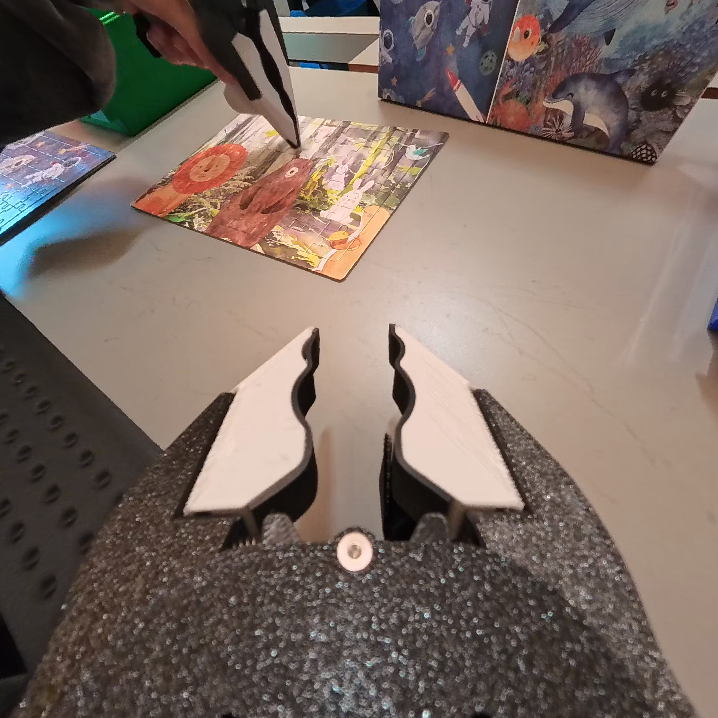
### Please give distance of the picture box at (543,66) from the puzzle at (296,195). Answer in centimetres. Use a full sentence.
The distance separating the picture box at (543,66) and the puzzle at (296,195) is roughly 24.2 centimetres.

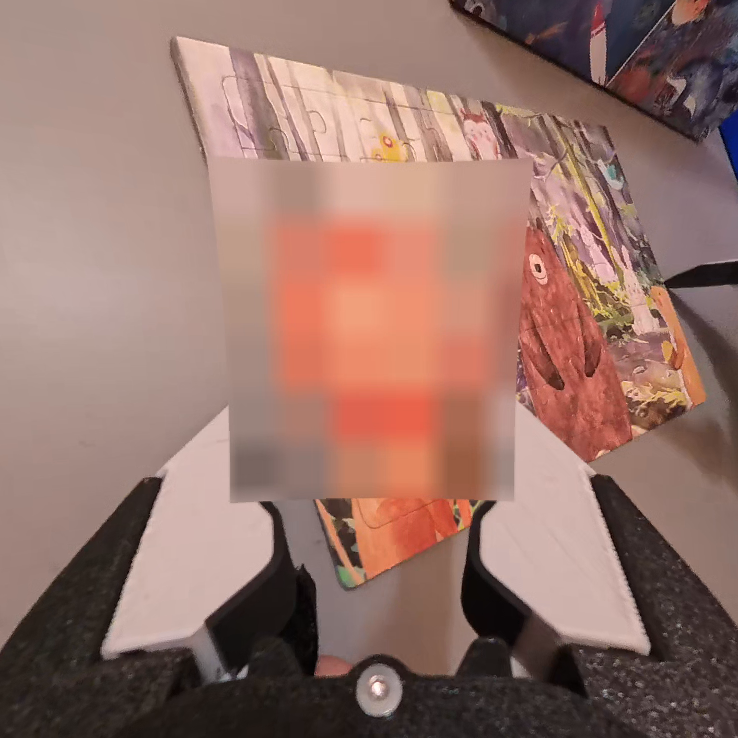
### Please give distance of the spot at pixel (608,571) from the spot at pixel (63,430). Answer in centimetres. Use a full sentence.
The distance separating the spot at pixel (608,571) and the spot at pixel (63,430) is roughly 14.0 centimetres.

